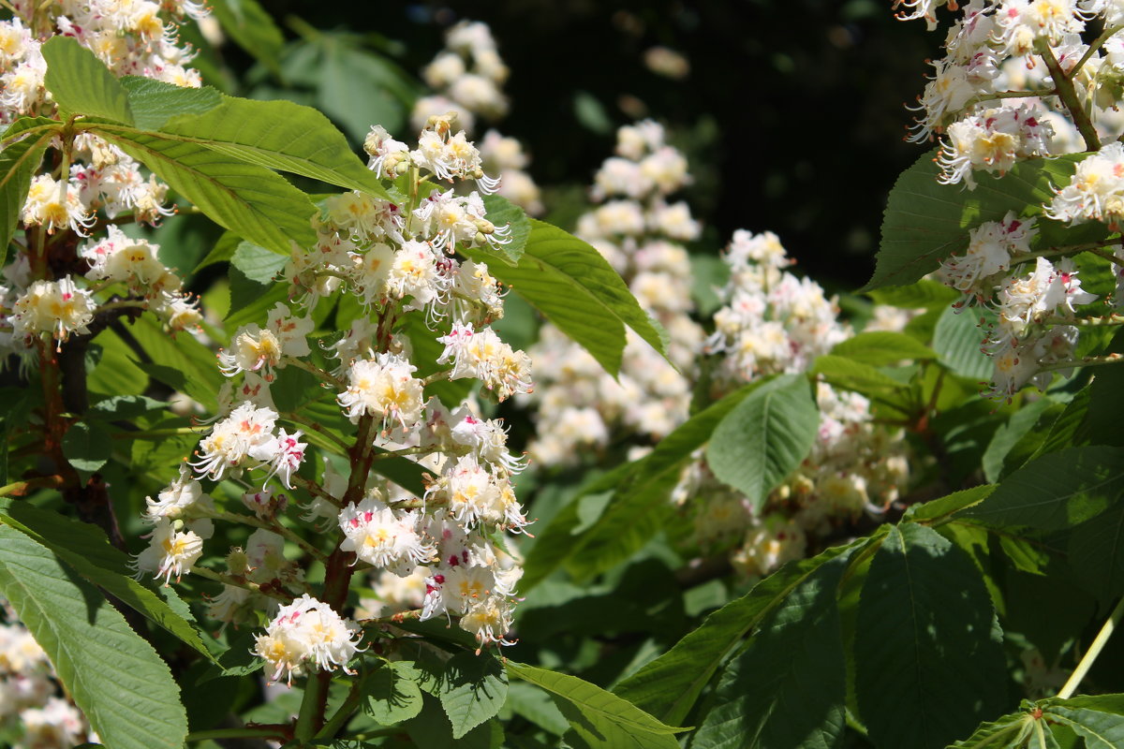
the green leaflet at (717,640) depth (from camera): 665 millimetres
the spot at pixel (75,80) distance from lens: 576 millimetres
lens-to-drooping leaf at (257,136) distance: 588 millimetres
estimated depth of the flower cluster at (369,422): 610 millimetres
